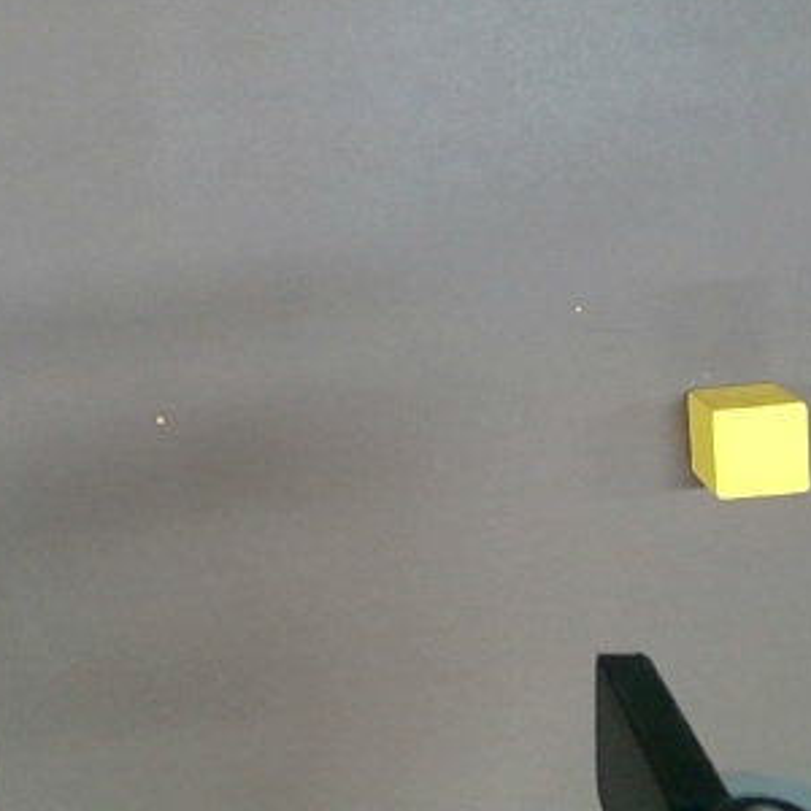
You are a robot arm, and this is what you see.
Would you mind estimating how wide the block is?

6.4 centimeters

